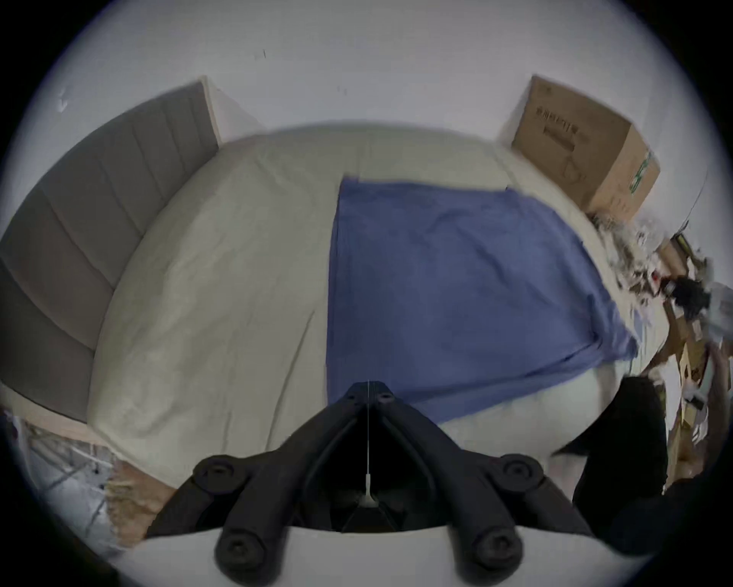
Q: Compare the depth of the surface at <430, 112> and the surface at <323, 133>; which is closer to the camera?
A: the surface at <323, 133>
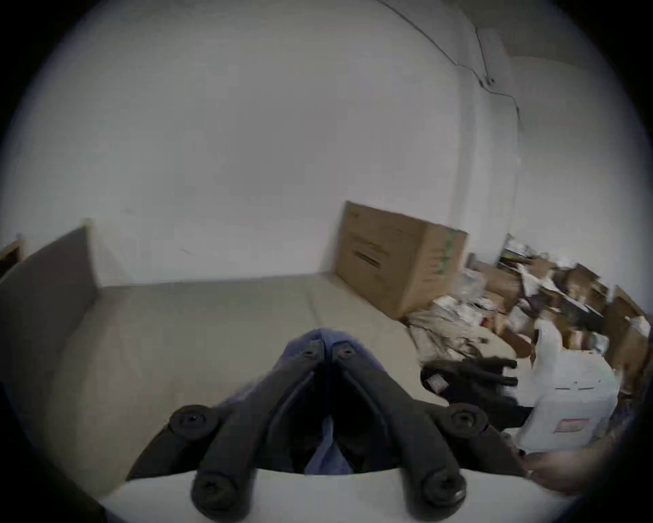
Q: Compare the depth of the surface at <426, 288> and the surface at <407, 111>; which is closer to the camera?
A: the surface at <426, 288>
